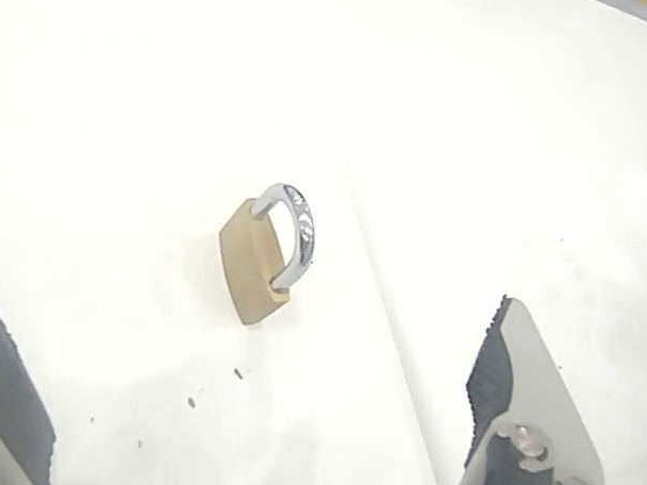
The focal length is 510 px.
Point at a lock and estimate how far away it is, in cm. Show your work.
Position in the image: (251, 256)
Opposite edges: (252, 198), (287, 301)
Span in pixels = sqrt((287 - 252)^2 + (301 - 198)^2) = 109 px
True span ≈ 4.1 cm
Distance = focal length * true span / span in pixels = 510 * 4.1 / 109 = 19.2 cm
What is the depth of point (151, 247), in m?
0.210
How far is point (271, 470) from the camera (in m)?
0.197
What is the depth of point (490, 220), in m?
0.303
